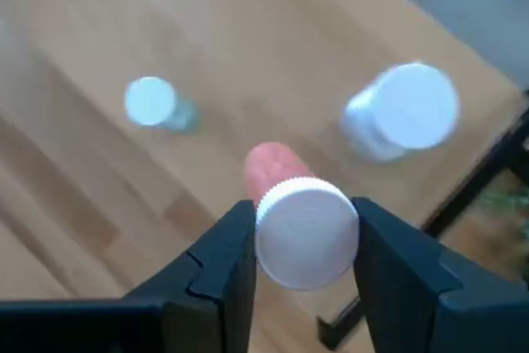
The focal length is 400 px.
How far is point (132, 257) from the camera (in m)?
0.423
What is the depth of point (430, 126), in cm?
18.1
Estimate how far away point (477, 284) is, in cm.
6.2
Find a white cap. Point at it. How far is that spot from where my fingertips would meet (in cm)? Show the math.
Where the fingertips would meet: at (307, 216), depth ~ 10.9 cm
White cap: at (307, 216), depth ~ 9.3 cm
Ahead = object depth - fingertip depth = 9.3 - 10.9 = -1.6 cm
Right of the fingertips ~ -0.2 cm
Down from the fingertips ~ -0.3 cm
Total distance = sqrt(ahead**2 + right**2 + down**2) = sqrt((-1.6)**2 + (-0.2)**2 + (-0.3)**2) = 1.6 cm
